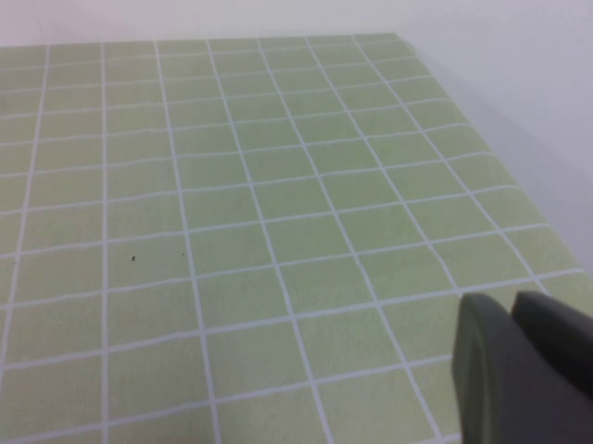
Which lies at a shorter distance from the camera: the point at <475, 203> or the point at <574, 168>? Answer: point at <475, 203>
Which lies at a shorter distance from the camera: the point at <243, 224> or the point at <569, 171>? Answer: point at <243, 224>
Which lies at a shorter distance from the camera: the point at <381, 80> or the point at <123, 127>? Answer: point at <123, 127>
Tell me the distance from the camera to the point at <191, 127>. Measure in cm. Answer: 42.9
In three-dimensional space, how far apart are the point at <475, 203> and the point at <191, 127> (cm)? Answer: 21.6
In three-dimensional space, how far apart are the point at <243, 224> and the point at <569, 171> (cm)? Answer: 49.7
